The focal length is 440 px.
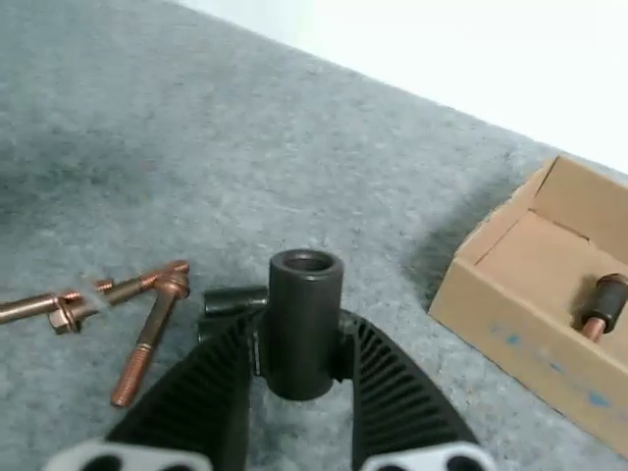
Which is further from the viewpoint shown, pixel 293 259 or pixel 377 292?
pixel 377 292

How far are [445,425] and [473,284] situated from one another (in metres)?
0.15

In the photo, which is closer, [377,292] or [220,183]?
[377,292]

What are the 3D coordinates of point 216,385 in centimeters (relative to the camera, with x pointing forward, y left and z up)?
(9.5, 2.3, -3.2)

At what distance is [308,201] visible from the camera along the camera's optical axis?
32.7cm

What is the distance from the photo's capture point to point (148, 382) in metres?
0.22

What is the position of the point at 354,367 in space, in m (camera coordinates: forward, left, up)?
(0.103, -0.007, -0.031)

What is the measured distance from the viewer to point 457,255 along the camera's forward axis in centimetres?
24.1

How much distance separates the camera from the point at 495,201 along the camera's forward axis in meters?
0.36

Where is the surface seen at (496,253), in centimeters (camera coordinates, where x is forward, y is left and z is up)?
(31.1, -11.9, -1.2)

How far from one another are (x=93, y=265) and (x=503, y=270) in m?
0.26

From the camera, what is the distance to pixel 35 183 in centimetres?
30.3

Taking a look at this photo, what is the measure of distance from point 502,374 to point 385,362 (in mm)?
168

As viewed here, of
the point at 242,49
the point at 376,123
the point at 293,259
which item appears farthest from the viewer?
the point at 242,49

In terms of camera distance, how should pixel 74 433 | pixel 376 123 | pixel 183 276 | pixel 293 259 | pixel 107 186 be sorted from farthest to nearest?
pixel 376 123 > pixel 107 186 > pixel 183 276 > pixel 74 433 > pixel 293 259

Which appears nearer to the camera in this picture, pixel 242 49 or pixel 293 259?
pixel 293 259

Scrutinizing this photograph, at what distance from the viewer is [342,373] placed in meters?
0.12

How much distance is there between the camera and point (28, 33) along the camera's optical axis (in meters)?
0.47

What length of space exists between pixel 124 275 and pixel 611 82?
41.1cm

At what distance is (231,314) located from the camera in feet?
0.80

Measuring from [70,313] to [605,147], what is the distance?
1.464 ft

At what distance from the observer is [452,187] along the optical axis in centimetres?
36.4

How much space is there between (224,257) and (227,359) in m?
0.18
